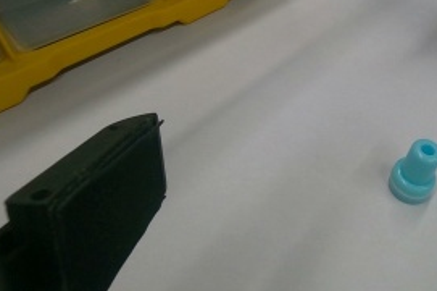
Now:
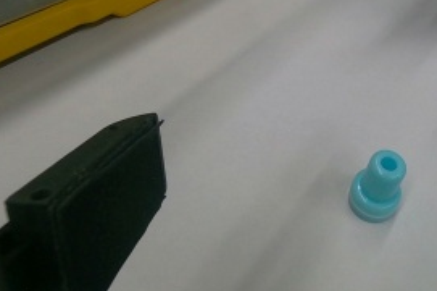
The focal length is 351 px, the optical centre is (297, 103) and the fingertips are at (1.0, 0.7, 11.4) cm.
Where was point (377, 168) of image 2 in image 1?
[418, 152]
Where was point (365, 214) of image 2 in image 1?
[403, 194]
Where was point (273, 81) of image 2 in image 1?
[318, 84]
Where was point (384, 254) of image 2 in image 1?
[420, 230]
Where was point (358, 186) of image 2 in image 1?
[399, 171]
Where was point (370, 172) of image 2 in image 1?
[410, 156]
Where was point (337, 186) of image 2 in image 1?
[378, 173]
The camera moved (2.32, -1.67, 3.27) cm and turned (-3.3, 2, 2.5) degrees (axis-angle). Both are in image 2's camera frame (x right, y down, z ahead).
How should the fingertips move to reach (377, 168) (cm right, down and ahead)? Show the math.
Match in image 1: (418, 152)
Lens distortion: small
Without the rotation = (418, 152) rotated by (3.3, -2, -2.5) degrees = (405, 126)
Parallax in y = 126 - 168 = -42 px
Pixels from centre = 126 - 103 = 23 px
Depth = (focal length * move down - pixels from centre * move ahead) / parallax = (351 * (-1.67) - 23 * 3.27) / (-42) = (-586.17 - 75.21) / (-42) = -661.38 / (-42) = 15.7 cm
Right of the camera = (x - centre x) * depth / focal length = (377 - 297) * 15.7 / 351 = 3.6 cm
Down from the camera = (y - centre y) * depth / focal length = (168 - 103) * 15.7 / 351 = 2.9 cm
From the fingertips = (right, down, depth) - fingertips = (3.6, 2.9, 15.7) - (1.0, 0.7, 11.4) = (2.6, 2.2, 4.3) cm
Would closing now pinch that exact spot? no
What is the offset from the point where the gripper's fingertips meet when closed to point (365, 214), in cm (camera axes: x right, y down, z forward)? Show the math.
Match in image 1: (403, 194)
Lens distortion: small
Without the rotation = (403, 194) rotated by (3.3, -2, -2.5) degrees = (392, 168)
Parallax in y = 168 - 214 = -46 px
Pixels from centre = 168 - 103 = 65 px
Depth = (focal length * move down - pixels from centre * move ahead) / parallax = (351 * (-1.67) - 65 * 3.27) / (-46) = (-586.17 - 212.55) / (-46) = -798.72 / (-46) = 17.4 cm
Right of the camera = (x - centre x) * depth / focal length = (365 - 297) * 17.4 / 351 = 3.4 cm
Down from the camera = (y - centre y) * depth / focal length = (214 - 103) * 17.4 / 351 = 5.5 cm
From the fingertips = (right, down, depth) - fingertips = (3.4, 5.5, 17.4) - (1.0, 0.7, 11.4) = (2.4, 4.8, 6.0) cm
Would closing now pinch that exact spot? no
